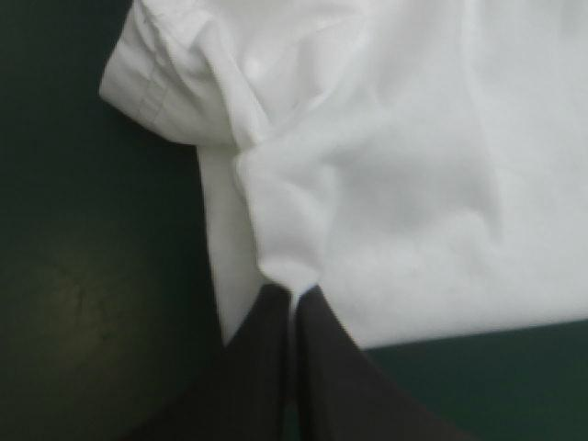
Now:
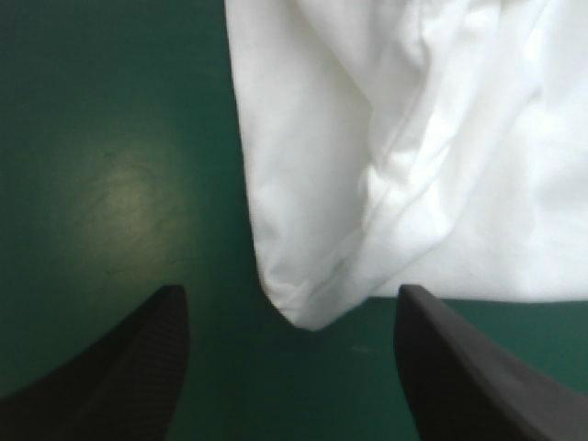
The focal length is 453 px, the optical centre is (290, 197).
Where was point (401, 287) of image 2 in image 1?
on the gripper
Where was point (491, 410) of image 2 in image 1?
on the gripper
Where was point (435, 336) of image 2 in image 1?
on the gripper
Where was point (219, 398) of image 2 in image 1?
out of view
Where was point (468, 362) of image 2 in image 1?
on the gripper
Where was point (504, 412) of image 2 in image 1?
on the gripper
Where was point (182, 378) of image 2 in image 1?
on the gripper
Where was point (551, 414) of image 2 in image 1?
on the gripper
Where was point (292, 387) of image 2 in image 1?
out of view
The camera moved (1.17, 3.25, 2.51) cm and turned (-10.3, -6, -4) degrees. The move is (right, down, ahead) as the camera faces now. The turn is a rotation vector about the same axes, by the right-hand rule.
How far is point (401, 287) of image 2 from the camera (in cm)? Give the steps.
Match in image 1: it moves with the camera, so can't triangulate
Depth by eye ≈ 11.6 cm
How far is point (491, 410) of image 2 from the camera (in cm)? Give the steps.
Match in image 1: it moves with the camera, so can't triangulate
Depth by eye ≈ 6.8 cm
